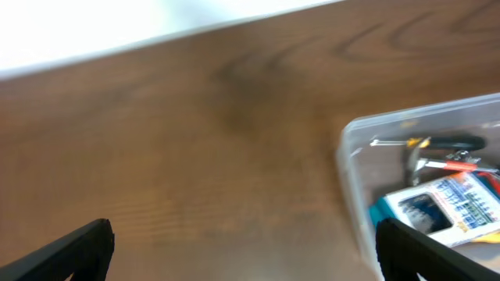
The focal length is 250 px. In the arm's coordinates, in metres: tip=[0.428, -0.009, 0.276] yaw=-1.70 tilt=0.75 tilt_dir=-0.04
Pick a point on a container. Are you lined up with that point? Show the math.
Container: at (370, 165)
Spot straight below the gripper: (267, 220)
Offset right in the picture ≈ 0.154 m
Offset up in the picture ≈ 0.079 m
Picture right, in the arm's axes = (cos(yaw), sin(yaw)) = (cos(-1.70), sin(-1.70)) = (-0.129, -0.992)
Picture up, in the arm's axes = (-sin(yaw), cos(yaw)) = (0.992, -0.129)
Move = offset right · picture right + offset up · picture up = 0.154 · (-0.129, -0.992) + 0.079 · (0.992, -0.129) = (0.059, -0.163) m
Goal = tip + move = (0.428, -0.009) + (0.059, -0.163) = (0.487, -0.172) m
Length of the move = √(0.059² + (-0.163)²) = 0.173 m
Lined up (within 0.02 m)? 0.173 ≥ 0.02, so no
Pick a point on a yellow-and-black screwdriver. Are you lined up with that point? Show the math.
Yellow-and-black screwdriver: at (458, 143)
Spot straight below the gripper: (267, 220)
Offset right in the picture ≈ 0.271 m
Offset up in the picture ≈ 0.104 m
Picture right, in the arm's axes = (cos(yaw), sin(yaw)) = (cos(-1.70), sin(-1.70)) = (-0.129, -0.992)
Picture up, in the arm's axes = (-sin(yaw), cos(yaw)) = (0.992, -0.129)
Move = offset right · picture right + offset up · picture up = 0.271 · (-0.129, -0.992) + 0.104 · (0.992, -0.129) = (0.068, -0.282) m
Goal = tip + move = (0.428, -0.009) + (0.068, -0.282) = (0.496, -0.291) m
Length of the move = √(0.068² + (-0.282)²) = 0.290 m
Lined up (within 0.02 m)? 0.290 ≥ 0.02, so no
